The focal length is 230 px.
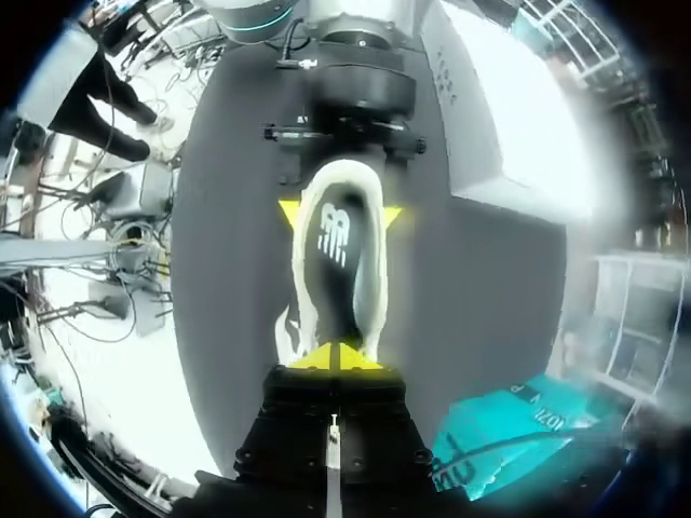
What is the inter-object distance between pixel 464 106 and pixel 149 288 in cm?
118.4

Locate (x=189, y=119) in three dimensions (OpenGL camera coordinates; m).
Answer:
(-0.877, 0.831, -0.936)

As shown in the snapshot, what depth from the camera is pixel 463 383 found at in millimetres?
286

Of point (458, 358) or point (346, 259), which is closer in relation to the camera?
point (346, 259)

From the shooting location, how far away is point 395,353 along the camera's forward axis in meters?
0.27

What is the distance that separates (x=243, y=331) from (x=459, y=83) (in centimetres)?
43.0

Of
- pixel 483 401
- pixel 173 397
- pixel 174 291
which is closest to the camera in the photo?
pixel 174 291

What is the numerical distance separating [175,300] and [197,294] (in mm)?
41

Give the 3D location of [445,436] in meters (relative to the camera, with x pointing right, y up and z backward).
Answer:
(0.181, -0.298, -0.267)

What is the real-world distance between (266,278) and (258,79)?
0.29 metres

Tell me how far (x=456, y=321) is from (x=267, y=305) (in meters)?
0.25

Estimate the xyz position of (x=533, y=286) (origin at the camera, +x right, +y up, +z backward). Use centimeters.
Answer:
(34.4, -4.6, -29.0)

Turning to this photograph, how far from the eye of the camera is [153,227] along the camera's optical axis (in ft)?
2.60

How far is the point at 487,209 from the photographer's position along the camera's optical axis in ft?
0.90

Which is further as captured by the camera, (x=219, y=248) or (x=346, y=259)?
(x=219, y=248)

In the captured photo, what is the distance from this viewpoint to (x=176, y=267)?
24.6 cm

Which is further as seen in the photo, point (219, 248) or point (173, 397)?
point (173, 397)

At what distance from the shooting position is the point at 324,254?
0.726 feet

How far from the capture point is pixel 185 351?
9.86 inches

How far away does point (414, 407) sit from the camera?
0.28 meters

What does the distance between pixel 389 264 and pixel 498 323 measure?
0.21m

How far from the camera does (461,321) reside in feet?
0.91

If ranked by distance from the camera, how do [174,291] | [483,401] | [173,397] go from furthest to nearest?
[173,397] → [483,401] → [174,291]
